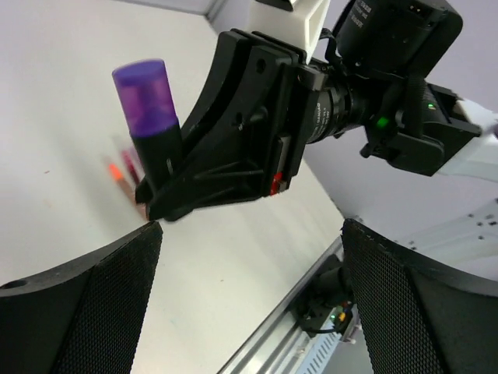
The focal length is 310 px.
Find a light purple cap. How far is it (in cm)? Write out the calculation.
Position in the image: (142, 85)
Edge pixels: (136, 62), (157, 133)
Size in pixels = sqrt((157 - 136)**2 + (133 - 62)**2) = 74 px
Physical size ~ 3.4 cm
Depth = focal length * physical size / size in pixels = 310 * 3.4 / 74 = 14.2 cm
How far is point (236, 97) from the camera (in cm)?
17.7
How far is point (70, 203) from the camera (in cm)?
39.5
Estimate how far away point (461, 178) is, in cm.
67.2
